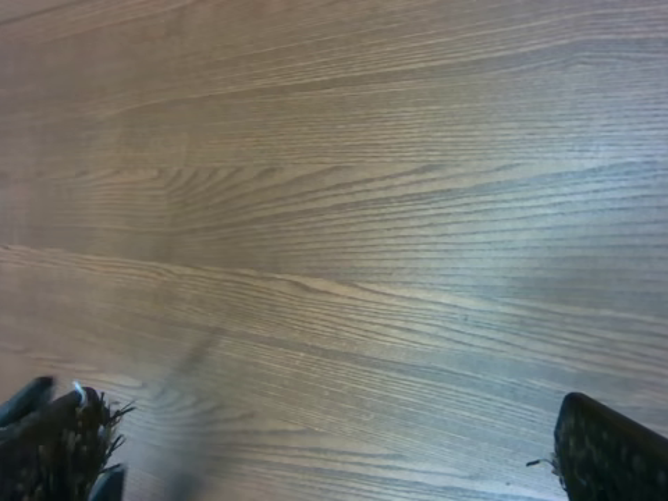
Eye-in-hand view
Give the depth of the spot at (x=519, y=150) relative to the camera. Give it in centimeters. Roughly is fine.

Around 39 centimeters.

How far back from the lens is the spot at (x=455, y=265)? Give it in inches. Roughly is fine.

I'd estimate 16 inches.

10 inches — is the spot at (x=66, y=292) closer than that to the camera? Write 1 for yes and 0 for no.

0

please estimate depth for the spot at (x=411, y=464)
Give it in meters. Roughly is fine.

Roughly 0.43 meters from the viewpoint.

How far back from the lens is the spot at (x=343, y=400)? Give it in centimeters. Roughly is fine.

Approximately 47 centimeters.

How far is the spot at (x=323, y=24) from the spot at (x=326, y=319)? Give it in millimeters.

I get 314 millimeters.

